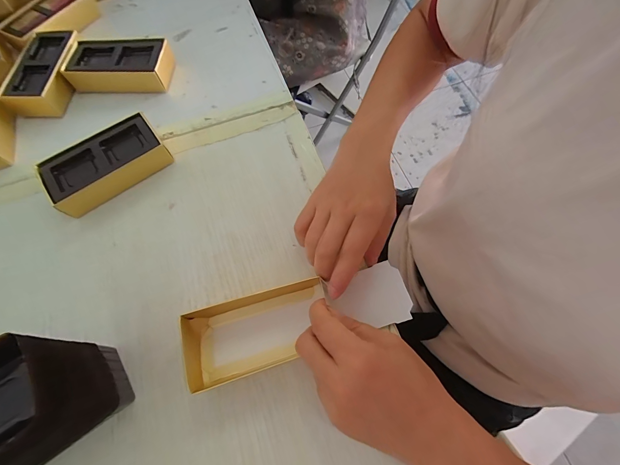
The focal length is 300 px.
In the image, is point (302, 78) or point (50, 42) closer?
point (50, 42)

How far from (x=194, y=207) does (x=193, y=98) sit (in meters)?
0.149

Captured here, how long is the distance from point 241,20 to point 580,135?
418 mm

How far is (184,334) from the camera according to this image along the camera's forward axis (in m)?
0.226

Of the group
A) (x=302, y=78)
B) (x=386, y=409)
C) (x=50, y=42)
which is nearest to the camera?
(x=386, y=409)

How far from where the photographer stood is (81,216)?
29.6 cm

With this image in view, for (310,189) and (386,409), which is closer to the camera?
(386,409)

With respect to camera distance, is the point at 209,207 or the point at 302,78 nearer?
the point at 209,207

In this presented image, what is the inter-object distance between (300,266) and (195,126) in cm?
20.6

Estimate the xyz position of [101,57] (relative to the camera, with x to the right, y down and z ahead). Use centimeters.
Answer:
(-26.1, -21.8, 35.4)

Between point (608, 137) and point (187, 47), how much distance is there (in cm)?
44.6

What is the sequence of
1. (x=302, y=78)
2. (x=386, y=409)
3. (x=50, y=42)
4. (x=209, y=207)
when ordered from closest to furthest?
(x=386, y=409), (x=209, y=207), (x=50, y=42), (x=302, y=78)

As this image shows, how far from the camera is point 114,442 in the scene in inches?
8.86

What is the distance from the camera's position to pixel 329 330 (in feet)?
0.671

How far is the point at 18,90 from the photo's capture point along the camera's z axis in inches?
12.92

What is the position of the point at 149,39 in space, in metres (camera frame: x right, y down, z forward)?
(-0.194, -0.234, 0.345)

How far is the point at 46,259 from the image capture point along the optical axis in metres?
0.284

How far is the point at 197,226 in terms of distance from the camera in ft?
0.956

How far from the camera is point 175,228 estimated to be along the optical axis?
29.0 centimetres

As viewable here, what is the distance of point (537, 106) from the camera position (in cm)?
18.9

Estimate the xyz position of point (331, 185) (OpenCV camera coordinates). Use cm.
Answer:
(1.7, -4.1, 25.8)

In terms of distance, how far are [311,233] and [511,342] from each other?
7.08 inches

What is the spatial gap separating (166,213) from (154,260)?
0.163ft
